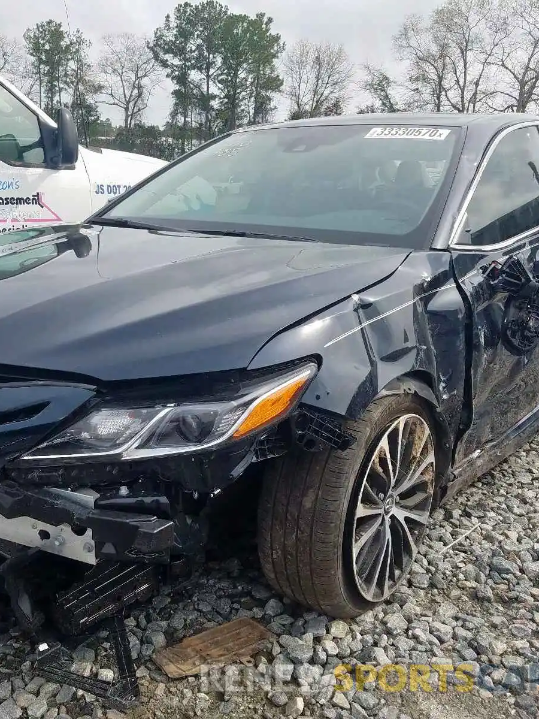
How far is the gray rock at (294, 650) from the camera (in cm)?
218.4
